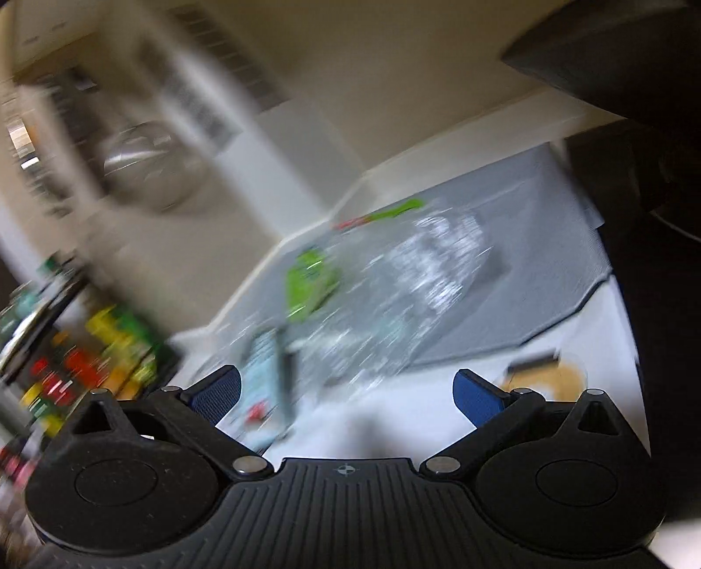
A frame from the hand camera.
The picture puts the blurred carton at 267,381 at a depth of 28 cm.
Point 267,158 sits 49 cm from the camera.
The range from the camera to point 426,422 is 19 cm.
